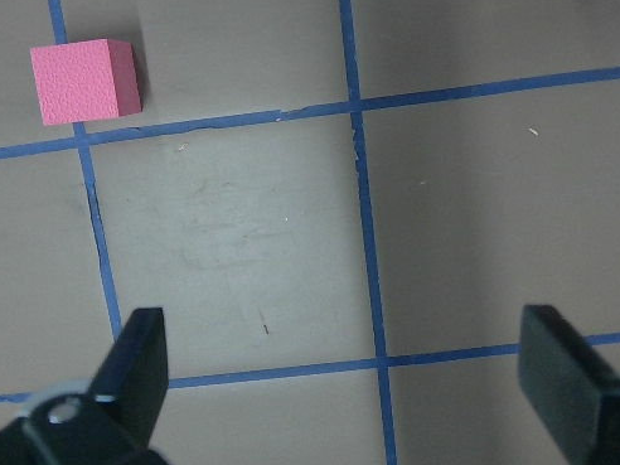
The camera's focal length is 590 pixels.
Must the pinkish-red block at pixel x=83, y=78 go left or right to be in the horizontal centre of the picture?
A) right
B) left
A) right
Is the pinkish-red block at pixel x=83, y=78 narrow enough to go between the gripper's fingers at their full opening of 2.1 inches?
A) No
B) Yes
A) No
